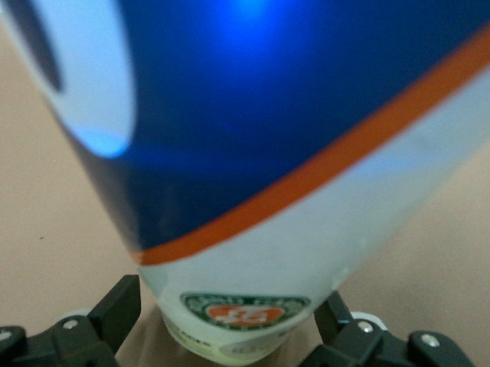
> Length of the label at (230,313) (longest side)? Reply in plain English.
The actual length of the label at (230,313) is close to 4.2 centimetres.
> Tell me the distance from the viewpoint to the label at (230,313). Reply in plain English.
The label at (230,313) sits 11.1 centimetres from the camera.
